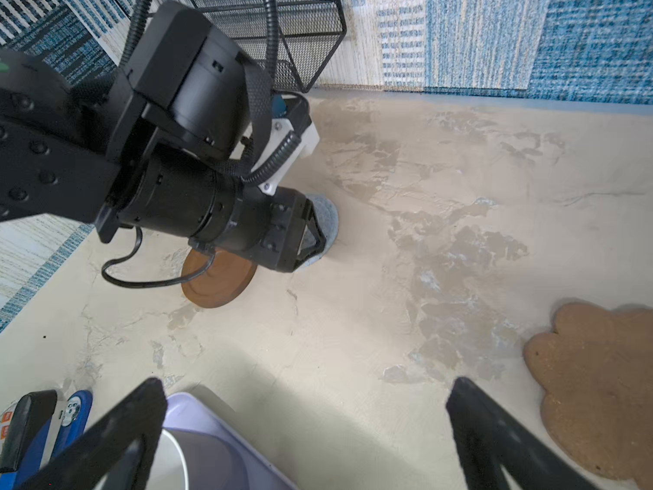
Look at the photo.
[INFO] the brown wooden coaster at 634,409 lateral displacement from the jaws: right: 8.5 inches
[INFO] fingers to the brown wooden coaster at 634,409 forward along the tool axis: 2.3 inches
